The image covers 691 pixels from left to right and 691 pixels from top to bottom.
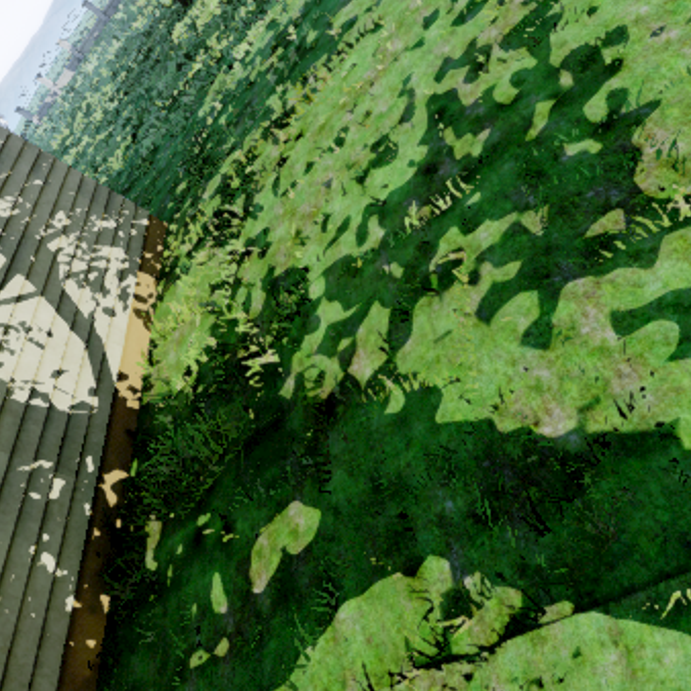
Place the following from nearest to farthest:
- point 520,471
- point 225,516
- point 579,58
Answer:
point 520,471 → point 579,58 → point 225,516

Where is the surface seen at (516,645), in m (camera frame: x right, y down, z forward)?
(0.77, 1.38, 3.51)

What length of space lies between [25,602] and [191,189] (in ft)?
21.9

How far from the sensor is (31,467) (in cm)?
673

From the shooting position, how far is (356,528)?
463 cm

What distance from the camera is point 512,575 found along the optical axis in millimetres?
3707

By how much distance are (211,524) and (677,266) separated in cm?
417

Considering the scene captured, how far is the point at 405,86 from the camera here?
6570mm

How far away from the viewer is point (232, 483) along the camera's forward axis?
19.5 feet

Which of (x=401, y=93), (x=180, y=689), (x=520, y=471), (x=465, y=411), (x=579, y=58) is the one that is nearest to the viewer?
(x=520, y=471)

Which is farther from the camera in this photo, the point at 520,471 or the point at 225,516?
the point at 225,516

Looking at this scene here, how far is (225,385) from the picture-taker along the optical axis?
242 inches

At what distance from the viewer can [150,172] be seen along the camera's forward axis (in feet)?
43.2

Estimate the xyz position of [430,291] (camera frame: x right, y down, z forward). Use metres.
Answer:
(0.60, -0.43, 4.96)

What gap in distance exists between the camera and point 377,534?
4.47 metres

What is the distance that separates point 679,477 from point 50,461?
5.93 metres

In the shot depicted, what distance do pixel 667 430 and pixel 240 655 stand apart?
3.28 meters

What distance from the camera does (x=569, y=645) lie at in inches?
131

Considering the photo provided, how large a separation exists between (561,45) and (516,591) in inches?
153

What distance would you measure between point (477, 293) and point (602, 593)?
198cm

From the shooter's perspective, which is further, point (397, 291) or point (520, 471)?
point (397, 291)

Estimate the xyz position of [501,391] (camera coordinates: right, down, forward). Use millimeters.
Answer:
(909, 237, 4195)

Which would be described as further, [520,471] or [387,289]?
[387,289]
